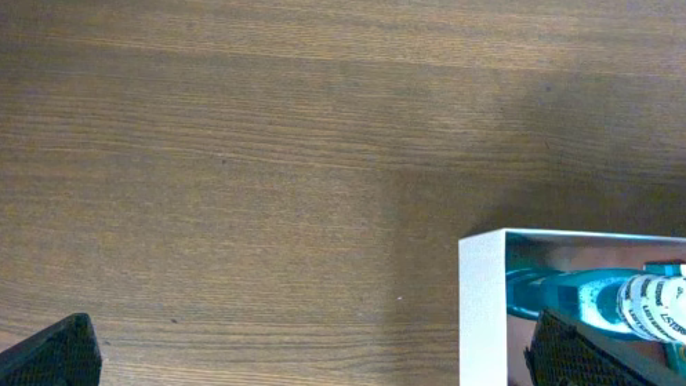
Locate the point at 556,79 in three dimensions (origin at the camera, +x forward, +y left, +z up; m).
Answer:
(0.432, -0.203, 0.109)

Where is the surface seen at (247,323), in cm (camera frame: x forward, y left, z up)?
(37.2, 8.0, -10.8)

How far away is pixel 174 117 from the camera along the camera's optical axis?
1.328 feet

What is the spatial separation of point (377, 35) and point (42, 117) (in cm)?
32.6

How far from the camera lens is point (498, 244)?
308 mm

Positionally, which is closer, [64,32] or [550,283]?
[550,283]

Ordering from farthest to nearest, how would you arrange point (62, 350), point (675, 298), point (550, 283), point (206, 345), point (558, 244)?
point (558, 244)
point (206, 345)
point (550, 283)
point (675, 298)
point (62, 350)

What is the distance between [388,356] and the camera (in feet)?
1.223

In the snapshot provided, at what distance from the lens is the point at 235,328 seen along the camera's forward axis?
371 mm

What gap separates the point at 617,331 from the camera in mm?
258

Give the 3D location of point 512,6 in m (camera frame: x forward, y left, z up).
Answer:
(0.446, -0.168, 0.186)

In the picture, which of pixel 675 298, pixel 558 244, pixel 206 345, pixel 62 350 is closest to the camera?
pixel 62 350

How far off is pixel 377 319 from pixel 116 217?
0.242 meters

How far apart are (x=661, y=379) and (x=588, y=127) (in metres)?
0.409

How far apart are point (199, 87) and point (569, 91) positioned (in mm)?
349

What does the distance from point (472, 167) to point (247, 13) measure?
262mm

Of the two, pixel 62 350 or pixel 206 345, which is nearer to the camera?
pixel 62 350

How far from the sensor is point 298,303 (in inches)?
14.85

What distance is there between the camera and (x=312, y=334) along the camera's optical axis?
37.3 cm

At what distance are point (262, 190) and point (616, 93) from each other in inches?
13.57

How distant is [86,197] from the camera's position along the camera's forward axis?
0.386 meters

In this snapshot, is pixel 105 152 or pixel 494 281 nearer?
pixel 494 281

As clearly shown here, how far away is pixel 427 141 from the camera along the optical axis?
41.2cm
